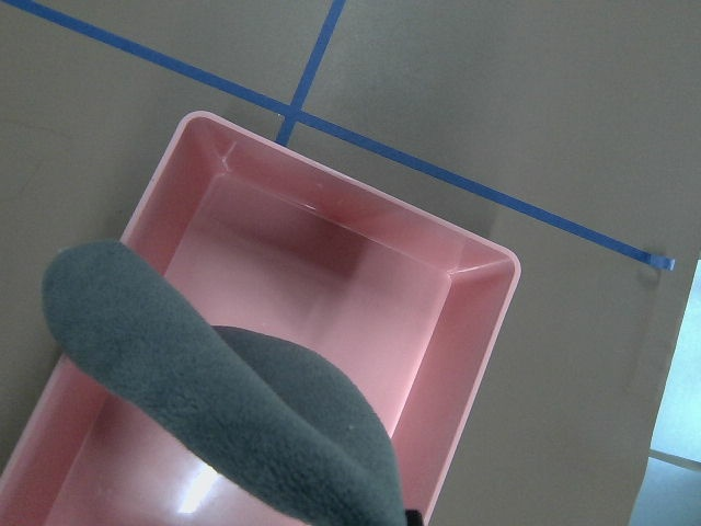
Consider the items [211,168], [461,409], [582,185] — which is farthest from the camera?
[582,185]

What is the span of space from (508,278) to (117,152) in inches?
12.73

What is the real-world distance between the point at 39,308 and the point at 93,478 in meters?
0.137

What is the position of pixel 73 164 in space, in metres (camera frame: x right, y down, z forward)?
(-0.225, -0.078, 0.409)

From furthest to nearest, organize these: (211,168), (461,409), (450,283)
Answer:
(450,283) → (211,168) → (461,409)

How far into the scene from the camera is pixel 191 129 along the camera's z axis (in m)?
0.332

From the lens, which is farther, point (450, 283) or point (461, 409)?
point (450, 283)

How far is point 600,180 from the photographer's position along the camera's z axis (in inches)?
18.68

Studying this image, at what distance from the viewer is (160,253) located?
1.241 feet

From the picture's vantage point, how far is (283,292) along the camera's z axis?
0.420 m

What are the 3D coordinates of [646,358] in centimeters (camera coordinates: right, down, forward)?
(27.0, 8.9, 46.3)

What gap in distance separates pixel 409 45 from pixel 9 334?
16.20 inches

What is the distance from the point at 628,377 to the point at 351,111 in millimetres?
346

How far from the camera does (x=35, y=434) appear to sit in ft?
0.982

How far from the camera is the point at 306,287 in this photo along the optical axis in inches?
16.64

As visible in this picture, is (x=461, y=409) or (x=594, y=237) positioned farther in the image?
(x=594, y=237)

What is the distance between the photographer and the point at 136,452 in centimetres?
39.1

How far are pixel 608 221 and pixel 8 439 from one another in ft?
1.757

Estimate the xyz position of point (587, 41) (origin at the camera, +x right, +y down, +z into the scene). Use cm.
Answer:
(22.7, -21.2, 48.7)

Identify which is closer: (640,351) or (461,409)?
(461,409)

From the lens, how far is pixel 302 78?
1.455 ft

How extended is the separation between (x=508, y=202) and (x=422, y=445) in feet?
0.748

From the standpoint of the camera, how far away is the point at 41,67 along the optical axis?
41.3 cm
